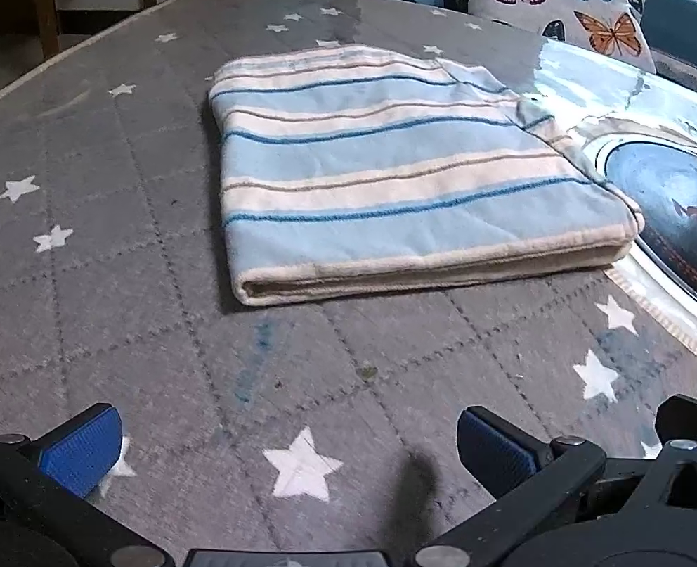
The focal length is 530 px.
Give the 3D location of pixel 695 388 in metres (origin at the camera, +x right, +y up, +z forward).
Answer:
(0.163, -0.048, 0.201)

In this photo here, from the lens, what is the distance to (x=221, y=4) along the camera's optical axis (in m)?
0.53

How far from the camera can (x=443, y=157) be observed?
0.26 metres

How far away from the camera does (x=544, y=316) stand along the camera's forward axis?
0.23 meters

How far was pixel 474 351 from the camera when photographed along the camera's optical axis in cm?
20.7

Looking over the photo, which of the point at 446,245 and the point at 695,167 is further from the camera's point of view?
the point at 695,167

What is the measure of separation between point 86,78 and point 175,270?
0.847ft

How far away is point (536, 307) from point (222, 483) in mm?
154

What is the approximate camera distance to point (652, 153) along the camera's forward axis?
36.9 cm

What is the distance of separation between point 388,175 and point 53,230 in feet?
0.56

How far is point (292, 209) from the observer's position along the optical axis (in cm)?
23.1

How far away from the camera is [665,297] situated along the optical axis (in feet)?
0.80

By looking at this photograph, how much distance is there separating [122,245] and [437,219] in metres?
0.15

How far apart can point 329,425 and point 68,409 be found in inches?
3.77

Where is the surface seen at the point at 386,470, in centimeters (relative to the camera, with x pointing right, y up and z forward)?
(1.4, -6.2, 16.7)

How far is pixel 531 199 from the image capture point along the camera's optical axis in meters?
0.24

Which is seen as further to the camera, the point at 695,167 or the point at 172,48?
the point at 172,48

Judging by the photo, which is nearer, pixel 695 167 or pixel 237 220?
pixel 237 220

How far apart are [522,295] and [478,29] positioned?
1.406 ft

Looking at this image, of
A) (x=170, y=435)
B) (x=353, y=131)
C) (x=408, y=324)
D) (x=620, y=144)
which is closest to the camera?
(x=170, y=435)

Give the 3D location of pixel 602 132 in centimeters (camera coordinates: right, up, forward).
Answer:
(20.8, 12.0, 37.6)

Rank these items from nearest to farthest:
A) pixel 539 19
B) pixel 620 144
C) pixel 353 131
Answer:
pixel 353 131, pixel 620 144, pixel 539 19

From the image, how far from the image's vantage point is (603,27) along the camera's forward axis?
50.43 inches
